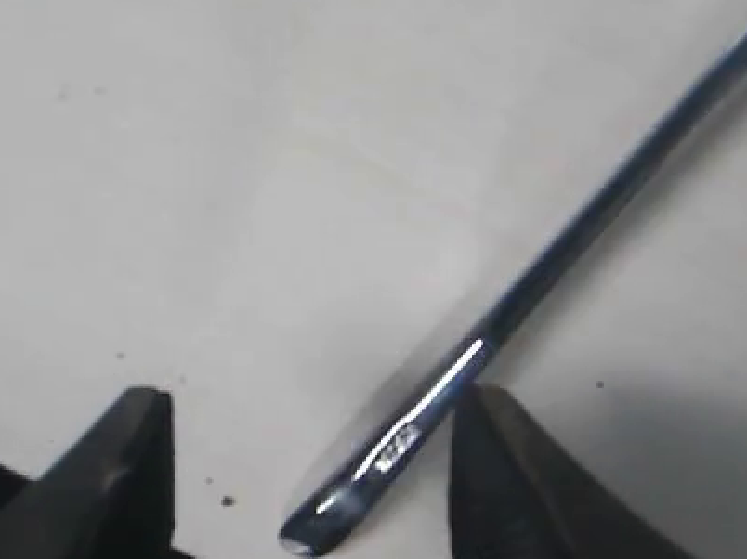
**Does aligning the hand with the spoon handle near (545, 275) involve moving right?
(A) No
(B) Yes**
B

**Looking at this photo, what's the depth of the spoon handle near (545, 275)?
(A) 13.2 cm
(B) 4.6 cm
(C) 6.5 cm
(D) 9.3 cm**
A

